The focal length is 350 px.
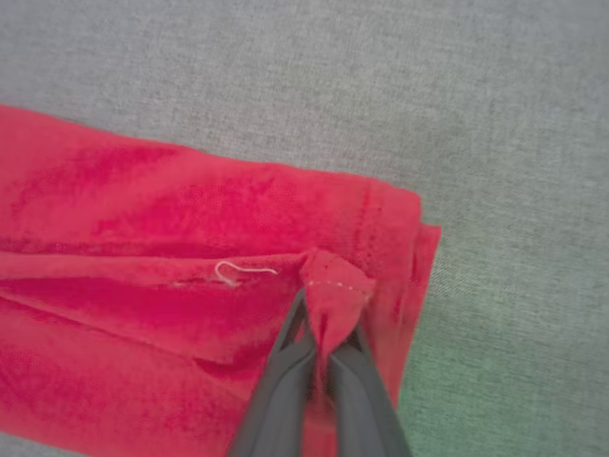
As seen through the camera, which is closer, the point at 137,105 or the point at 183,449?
the point at 183,449

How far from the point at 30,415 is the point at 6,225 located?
7.6 centimetres

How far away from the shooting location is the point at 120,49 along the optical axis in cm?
17.5

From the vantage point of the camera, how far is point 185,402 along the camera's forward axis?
0.396 ft

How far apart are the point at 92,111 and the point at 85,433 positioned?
0.136 metres

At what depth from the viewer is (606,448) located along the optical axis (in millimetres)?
105

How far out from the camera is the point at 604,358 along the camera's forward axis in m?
0.113

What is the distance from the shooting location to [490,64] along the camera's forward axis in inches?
5.95

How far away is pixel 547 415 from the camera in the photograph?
11.0cm

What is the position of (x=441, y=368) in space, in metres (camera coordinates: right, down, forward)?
(0.048, 0.049, 0.117)

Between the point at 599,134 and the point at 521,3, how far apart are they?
0.235ft

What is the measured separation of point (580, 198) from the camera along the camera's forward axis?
5.09 inches

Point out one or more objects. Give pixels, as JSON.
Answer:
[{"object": "loose pale thread", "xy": [259, 270]}, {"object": "red hem", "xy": [333, 282]}]

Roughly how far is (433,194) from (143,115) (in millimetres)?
129

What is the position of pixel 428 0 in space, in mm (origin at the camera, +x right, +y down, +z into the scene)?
(57, -104, 166)

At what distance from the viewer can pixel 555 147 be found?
13.6cm
